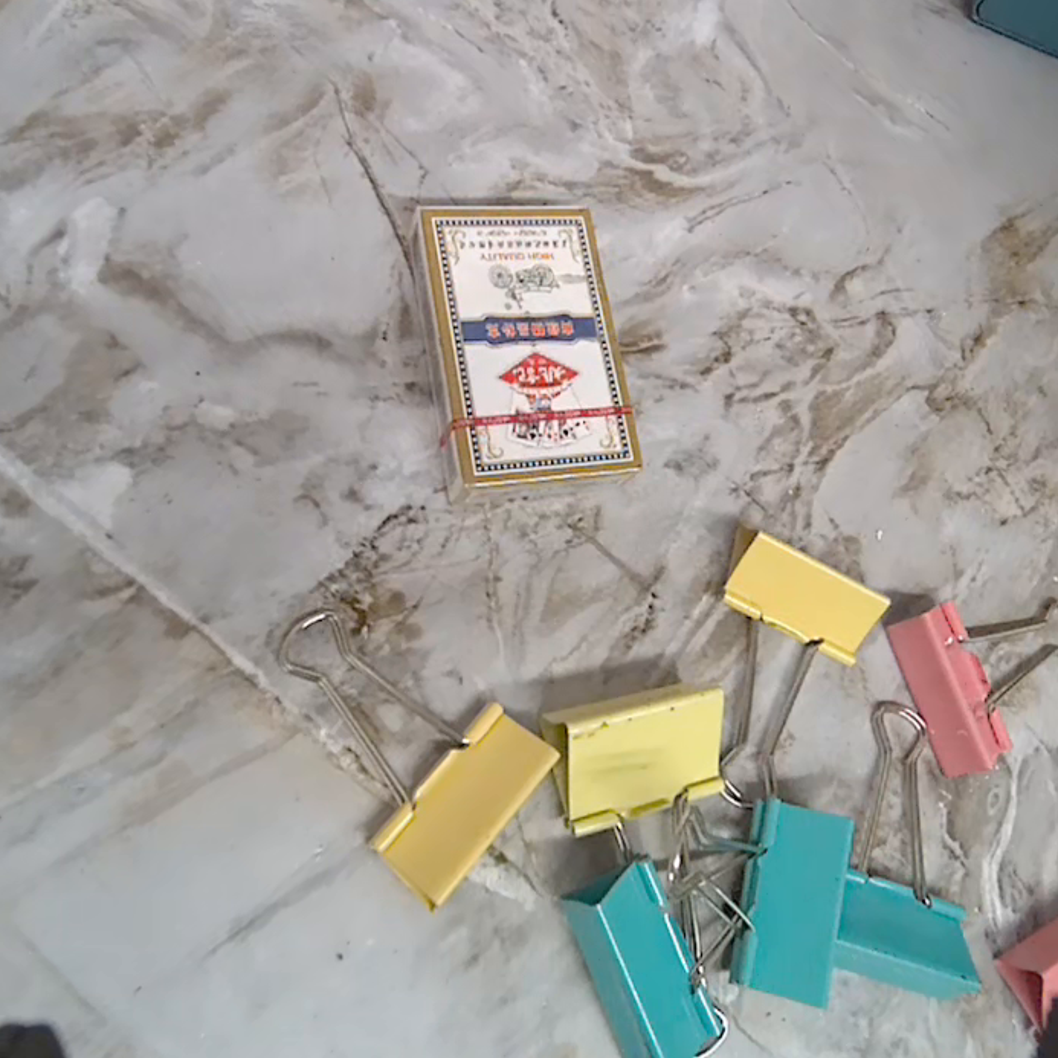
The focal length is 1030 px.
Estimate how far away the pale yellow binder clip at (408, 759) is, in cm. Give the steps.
Physical span ≈ 7.7 cm
Edge pixels: (278, 654), (499, 832)
Span in pixels = √((499 - 278)² + (832 - 654)²) = 284 px
Depth = focal length · physical span / span in pixels = 1030 · 7.7 / 284 = 27.9 cm
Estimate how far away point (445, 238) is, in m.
0.323
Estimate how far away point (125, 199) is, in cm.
31.3
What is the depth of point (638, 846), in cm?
30.7
